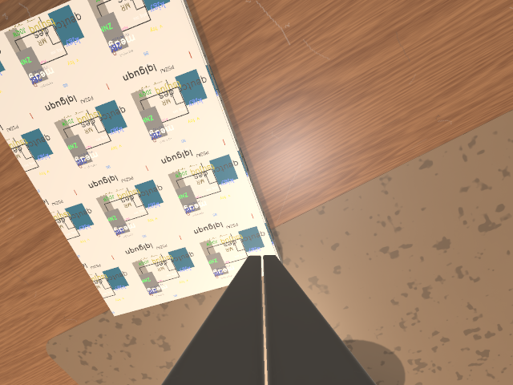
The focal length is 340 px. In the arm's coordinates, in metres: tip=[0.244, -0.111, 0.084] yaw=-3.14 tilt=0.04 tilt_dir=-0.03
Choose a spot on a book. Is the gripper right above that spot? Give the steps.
Book: at (131, 147)
Going straight down, the gripper lands at: (264, 188)
Offset right in the picture ≈ -0.086 m
Offset up in the picture ≈ 0.034 m
Picture right, in the arm's axes = (cos(yaw), sin(yaw)) = (cos(-3.14), sin(-3.14)) = (-1.000, -0.002)
Picture up, in the arm's axes = (-sin(yaw), cos(yaw)) = (0.002, -1.000)
Move = offset right × picture right + offset up × picture up = -0.086 × (-1.000, -0.002) + 0.034 × (0.002, -1.000) = (0.086, -0.034) m
Goal = tip + move = (0.244, -0.111) + (0.086, -0.034) = (0.330, -0.145) m
Length of the move = √(0.086² + (-0.034)²) = 0.092 m
Lined up (within 0.02 m)? 0.092 ≥ 0.02, so no
